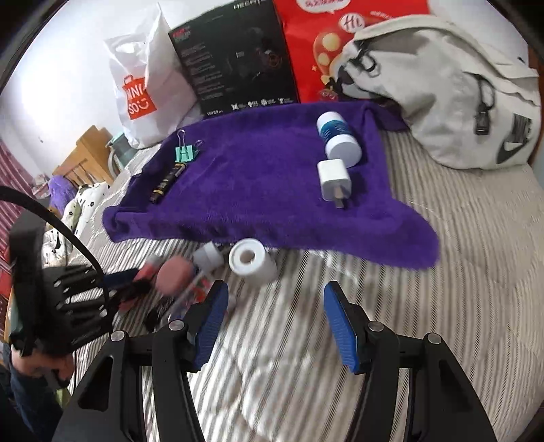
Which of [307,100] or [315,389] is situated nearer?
[315,389]

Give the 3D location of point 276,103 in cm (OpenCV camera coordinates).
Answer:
(0.1, -23.7, 33.6)

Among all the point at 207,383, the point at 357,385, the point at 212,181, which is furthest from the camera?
the point at 212,181

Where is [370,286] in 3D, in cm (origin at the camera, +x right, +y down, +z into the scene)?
(7.1, 4.2, 14.3)

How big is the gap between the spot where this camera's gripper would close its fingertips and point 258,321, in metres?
0.041

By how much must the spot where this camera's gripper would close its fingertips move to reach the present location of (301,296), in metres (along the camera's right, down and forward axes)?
(0.018, 0.013, 0.025)

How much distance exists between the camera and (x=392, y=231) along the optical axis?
125mm

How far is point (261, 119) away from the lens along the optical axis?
28.4 centimetres

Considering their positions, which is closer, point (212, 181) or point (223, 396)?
point (223, 396)

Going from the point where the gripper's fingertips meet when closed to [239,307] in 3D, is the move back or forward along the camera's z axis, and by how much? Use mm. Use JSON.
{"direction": "forward", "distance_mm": 31}

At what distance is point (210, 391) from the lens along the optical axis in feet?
0.403

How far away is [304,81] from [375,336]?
1.146 ft

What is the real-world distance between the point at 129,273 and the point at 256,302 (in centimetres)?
15.1

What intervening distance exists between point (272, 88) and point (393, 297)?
0.365m

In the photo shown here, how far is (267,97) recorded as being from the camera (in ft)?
1.078

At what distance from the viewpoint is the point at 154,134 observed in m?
0.380

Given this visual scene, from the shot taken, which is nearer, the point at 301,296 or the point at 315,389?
the point at 315,389

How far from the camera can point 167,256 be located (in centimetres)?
21.1

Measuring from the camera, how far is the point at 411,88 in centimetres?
15.0

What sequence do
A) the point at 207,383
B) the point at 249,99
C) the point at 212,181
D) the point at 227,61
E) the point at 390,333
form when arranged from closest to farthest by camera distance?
the point at 390,333 < the point at 207,383 < the point at 212,181 < the point at 227,61 < the point at 249,99

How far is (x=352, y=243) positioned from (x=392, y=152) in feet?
0.511

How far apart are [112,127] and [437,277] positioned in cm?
106.2

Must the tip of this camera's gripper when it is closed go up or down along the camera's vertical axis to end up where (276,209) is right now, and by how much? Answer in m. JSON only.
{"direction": "up", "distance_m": 0.057}

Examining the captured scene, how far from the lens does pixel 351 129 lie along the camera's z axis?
0.779 feet

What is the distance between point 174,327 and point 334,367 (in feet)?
0.355

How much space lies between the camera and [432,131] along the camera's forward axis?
0.552 feet

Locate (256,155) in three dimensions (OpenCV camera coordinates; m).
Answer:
(-0.026, -0.099, 0.261)
